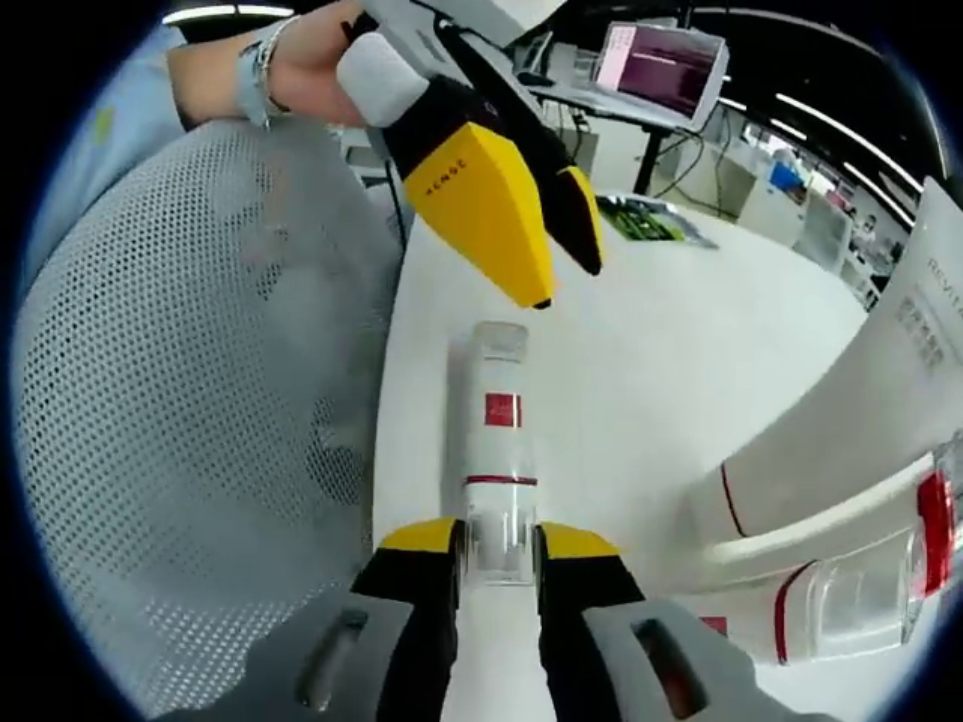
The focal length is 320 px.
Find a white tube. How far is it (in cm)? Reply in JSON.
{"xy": [500, 459], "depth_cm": 11.7}
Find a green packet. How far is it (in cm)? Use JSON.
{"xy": [643, 218], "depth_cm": 33.0}
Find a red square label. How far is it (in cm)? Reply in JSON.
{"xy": [503, 406], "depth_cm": 12.9}
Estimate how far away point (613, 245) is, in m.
0.28
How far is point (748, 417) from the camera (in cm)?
17.3
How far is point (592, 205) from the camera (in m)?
0.11
